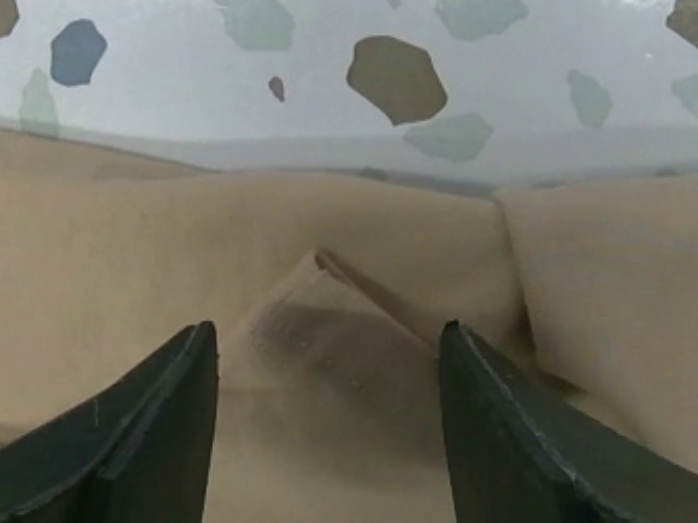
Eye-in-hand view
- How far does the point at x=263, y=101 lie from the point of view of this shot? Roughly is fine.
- The camera is 17 cm from the point at x=263, y=101.
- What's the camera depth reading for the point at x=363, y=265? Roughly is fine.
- 17 cm from the camera.
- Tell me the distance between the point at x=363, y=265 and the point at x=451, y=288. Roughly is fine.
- approx 2 cm
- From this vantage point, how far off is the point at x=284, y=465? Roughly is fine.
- It's about 17 cm away.
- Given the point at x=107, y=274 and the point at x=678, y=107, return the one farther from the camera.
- The point at x=107, y=274.
